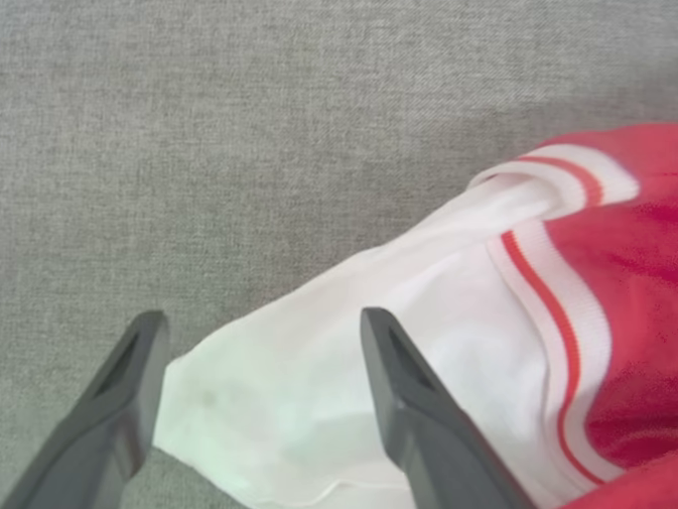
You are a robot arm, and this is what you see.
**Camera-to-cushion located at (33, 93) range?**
around 156 mm

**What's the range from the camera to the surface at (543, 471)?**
around 144 mm

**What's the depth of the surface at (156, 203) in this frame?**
around 157 mm

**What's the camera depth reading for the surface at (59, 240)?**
around 155 mm

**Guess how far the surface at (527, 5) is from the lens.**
around 171 mm

